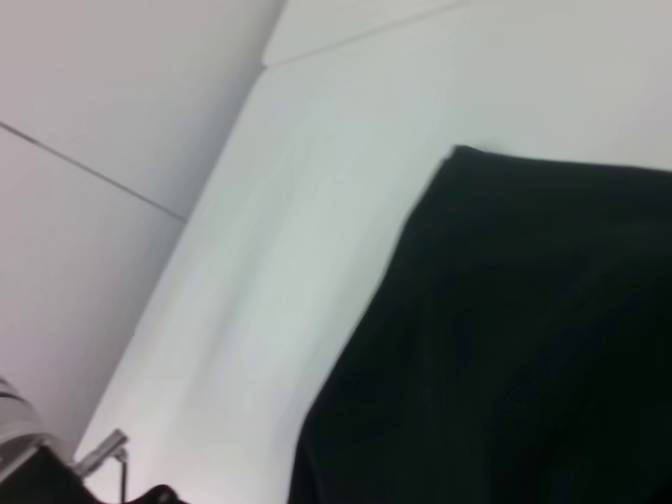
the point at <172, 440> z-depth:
57.2cm.
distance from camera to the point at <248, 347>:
54.0cm.
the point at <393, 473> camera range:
35.3cm.
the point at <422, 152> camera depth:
46.4cm.
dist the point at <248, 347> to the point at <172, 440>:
11.7cm.
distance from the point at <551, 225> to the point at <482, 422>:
11.0cm.
